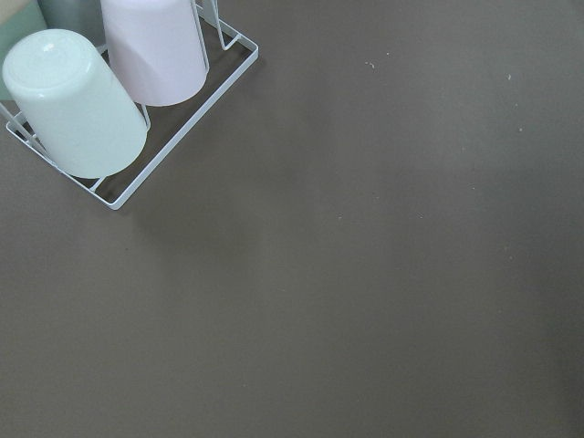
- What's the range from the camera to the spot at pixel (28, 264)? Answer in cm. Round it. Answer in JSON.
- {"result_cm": 37}
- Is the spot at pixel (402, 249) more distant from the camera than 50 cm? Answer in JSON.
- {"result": false}
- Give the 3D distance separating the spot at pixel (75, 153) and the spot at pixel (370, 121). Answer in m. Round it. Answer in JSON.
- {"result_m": 0.29}
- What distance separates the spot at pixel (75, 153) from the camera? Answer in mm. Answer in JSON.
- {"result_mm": 293}
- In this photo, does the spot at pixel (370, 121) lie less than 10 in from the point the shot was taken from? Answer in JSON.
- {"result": false}
